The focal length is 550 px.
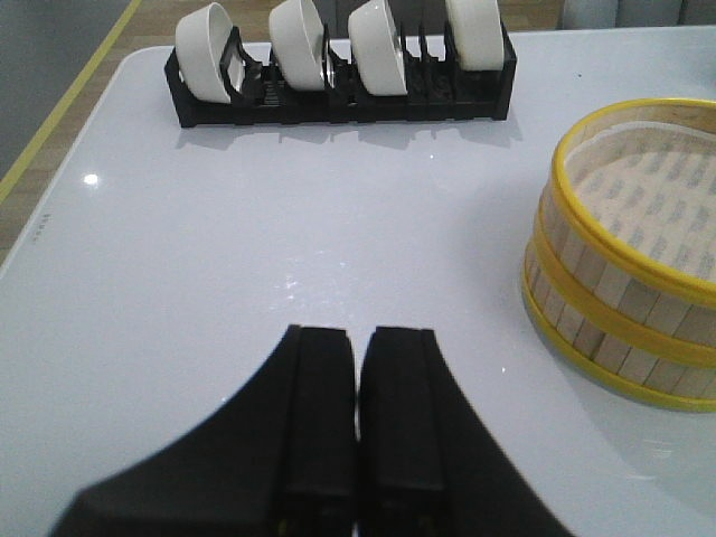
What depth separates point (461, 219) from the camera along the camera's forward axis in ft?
1.802

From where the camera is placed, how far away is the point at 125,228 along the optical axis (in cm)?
55.5

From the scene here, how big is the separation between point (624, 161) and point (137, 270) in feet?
1.413

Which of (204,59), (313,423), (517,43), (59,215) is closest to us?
(313,423)

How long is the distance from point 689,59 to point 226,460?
2.850 feet

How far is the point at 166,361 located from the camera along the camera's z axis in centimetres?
44.2

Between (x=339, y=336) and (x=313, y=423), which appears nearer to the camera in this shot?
(x=313, y=423)

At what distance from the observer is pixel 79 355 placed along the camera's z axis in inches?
17.75

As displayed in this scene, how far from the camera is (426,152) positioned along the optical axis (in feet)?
2.063

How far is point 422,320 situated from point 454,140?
265mm

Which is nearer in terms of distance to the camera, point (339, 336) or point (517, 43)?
point (339, 336)

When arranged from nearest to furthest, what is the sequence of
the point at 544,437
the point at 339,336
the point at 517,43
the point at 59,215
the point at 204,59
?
the point at 339,336, the point at 544,437, the point at 59,215, the point at 204,59, the point at 517,43

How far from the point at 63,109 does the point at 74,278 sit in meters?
2.042

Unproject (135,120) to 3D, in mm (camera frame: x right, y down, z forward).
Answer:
(-280, -155, 693)

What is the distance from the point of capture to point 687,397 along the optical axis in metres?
0.391

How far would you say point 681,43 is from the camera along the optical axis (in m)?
0.783

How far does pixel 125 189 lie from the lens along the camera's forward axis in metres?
0.600

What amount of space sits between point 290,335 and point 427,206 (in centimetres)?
46.6

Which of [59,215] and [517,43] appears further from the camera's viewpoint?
[517,43]

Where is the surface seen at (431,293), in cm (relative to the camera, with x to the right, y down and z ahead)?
(6.4, 4.4, 48.4)

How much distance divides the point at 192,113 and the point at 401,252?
328 millimetres

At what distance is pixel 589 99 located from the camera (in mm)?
694

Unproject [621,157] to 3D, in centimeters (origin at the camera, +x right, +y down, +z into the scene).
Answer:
(20.3, -6.7, 42.7)
